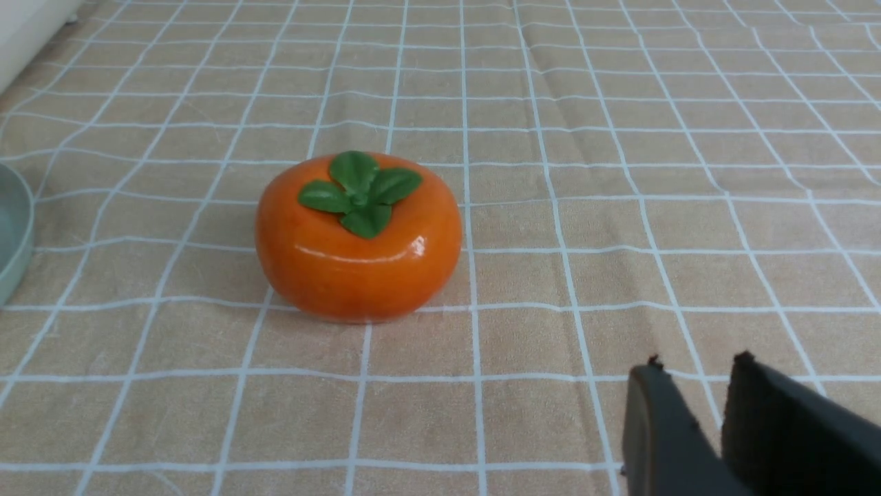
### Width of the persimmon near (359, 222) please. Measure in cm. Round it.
Approximately 9 cm

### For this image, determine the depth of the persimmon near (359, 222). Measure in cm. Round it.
Approximately 25 cm

